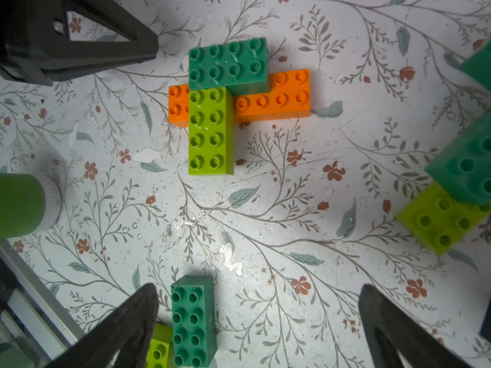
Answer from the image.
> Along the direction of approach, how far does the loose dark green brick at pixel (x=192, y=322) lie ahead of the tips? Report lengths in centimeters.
4.3
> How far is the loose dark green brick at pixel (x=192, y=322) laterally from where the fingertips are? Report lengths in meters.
left: 0.057
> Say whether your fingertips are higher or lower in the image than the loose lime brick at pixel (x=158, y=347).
higher
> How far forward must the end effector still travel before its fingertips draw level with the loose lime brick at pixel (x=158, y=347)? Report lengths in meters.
0.038
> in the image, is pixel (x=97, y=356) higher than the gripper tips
no
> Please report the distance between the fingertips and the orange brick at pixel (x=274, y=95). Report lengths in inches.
5.5
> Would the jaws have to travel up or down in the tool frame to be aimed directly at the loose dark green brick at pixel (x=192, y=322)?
down
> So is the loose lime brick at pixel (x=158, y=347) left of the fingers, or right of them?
left
